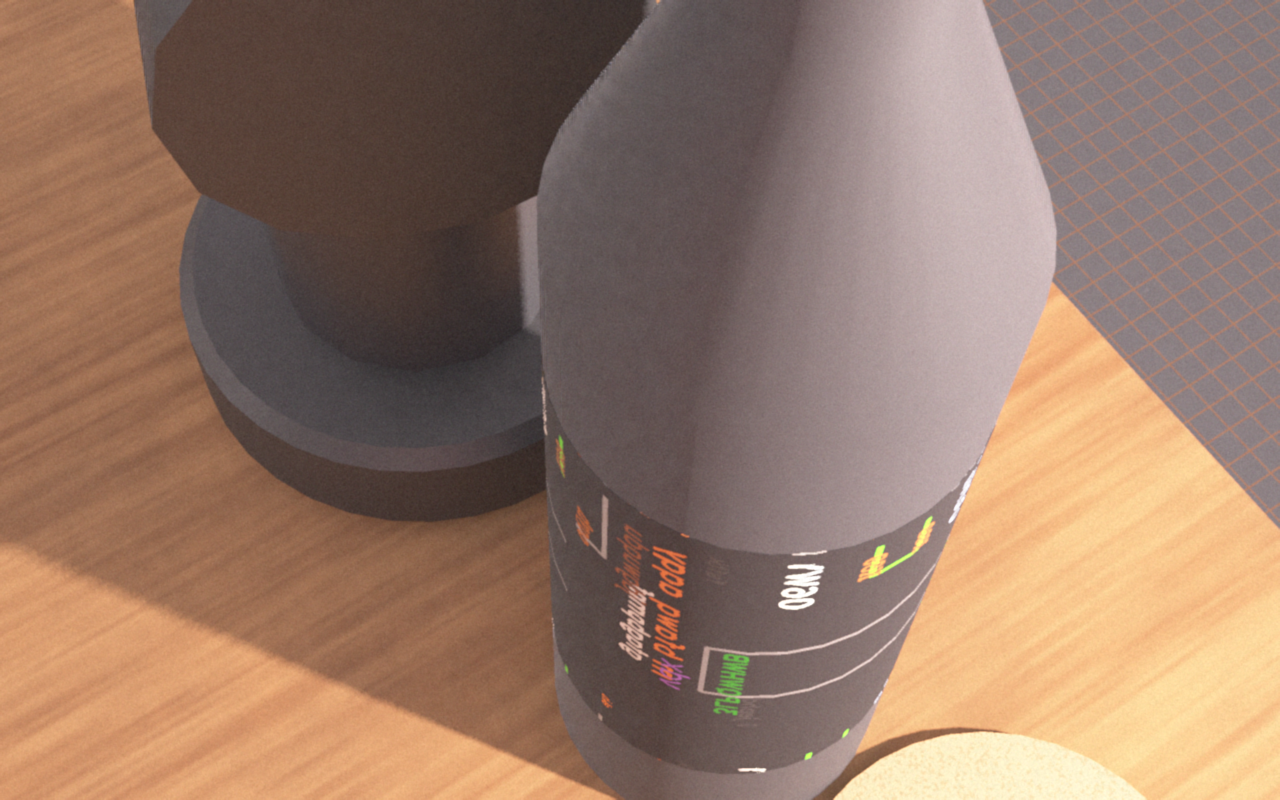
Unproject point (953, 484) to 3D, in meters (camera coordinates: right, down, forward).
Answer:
(0.049, 0.013, 0.279)

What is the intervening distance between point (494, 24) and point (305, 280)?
0.119m

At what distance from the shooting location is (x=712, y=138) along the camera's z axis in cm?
22.1

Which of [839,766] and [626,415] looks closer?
[626,415]

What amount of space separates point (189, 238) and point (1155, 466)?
0.813 feet

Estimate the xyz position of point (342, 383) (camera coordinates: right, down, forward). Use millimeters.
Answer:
(-69, -4, 419)

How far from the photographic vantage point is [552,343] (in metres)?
0.268

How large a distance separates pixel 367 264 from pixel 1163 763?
0.215 m

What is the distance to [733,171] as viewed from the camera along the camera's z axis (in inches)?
8.71

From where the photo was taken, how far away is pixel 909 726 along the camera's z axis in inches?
16.49

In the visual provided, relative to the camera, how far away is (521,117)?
1.066 ft

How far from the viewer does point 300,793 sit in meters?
0.407

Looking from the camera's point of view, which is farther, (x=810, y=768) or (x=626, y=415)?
(x=810, y=768)

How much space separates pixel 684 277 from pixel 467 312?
177 mm

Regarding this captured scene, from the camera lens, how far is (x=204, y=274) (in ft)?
1.420

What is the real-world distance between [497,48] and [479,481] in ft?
0.462

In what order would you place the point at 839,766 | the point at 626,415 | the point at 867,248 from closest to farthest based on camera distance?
the point at 867,248, the point at 626,415, the point at 839,766

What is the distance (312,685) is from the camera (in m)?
0.420

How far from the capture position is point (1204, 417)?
1490mm

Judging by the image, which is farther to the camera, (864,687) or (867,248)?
(864,687)

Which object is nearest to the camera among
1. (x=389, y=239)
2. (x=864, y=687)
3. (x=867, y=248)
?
(x=867, y=248)

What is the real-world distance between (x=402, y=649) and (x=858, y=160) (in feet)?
0.789

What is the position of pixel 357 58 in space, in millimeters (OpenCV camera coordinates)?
(-47, -57, 301)
